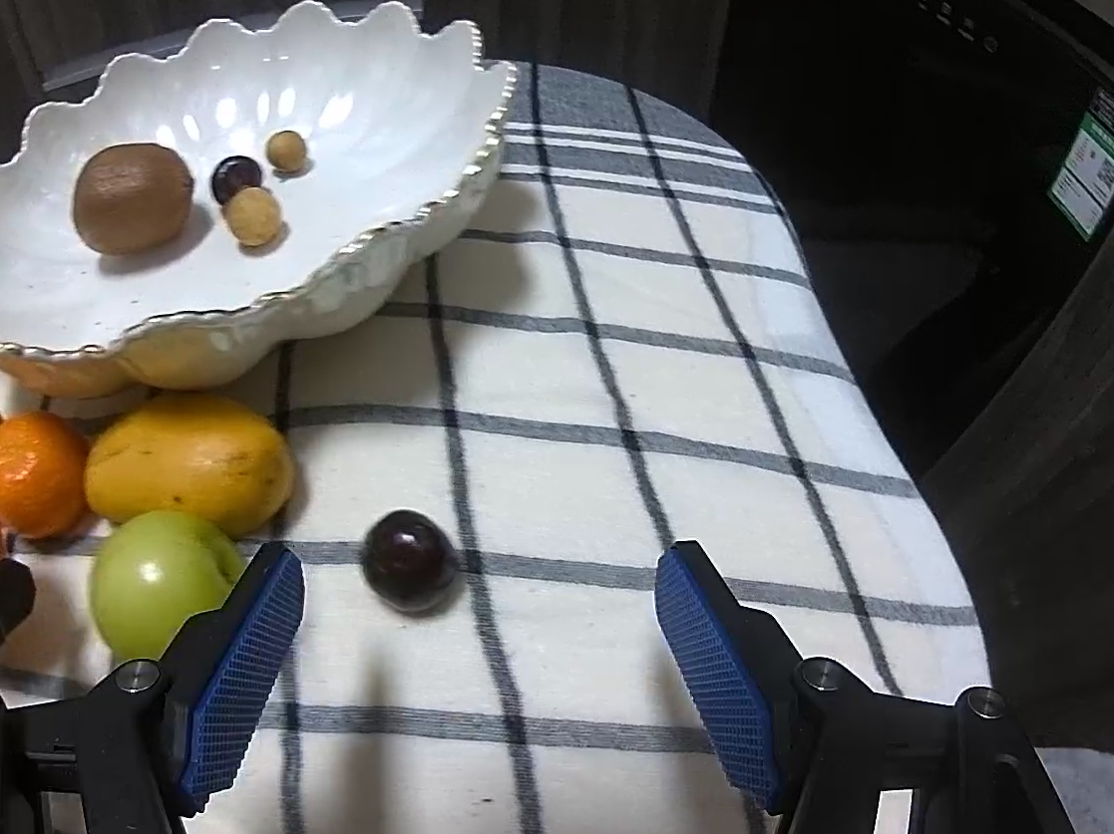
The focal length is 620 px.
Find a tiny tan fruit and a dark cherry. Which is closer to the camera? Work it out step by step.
Tiny tan fruit: at (249, 212), depth ≈ 24.8 cm
Dark cherry: at (410, 563), depth ≈ 15.9 cm
Depths: 15.9 < 24.8
Closer to the camera: dark cherry
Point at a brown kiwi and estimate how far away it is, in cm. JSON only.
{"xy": [133, 189], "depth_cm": 23.5}
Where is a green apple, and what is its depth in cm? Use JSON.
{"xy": [167, 567], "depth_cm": 13.5}
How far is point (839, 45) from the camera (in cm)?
44.5
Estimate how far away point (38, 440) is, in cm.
17.1
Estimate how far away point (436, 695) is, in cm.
15.5
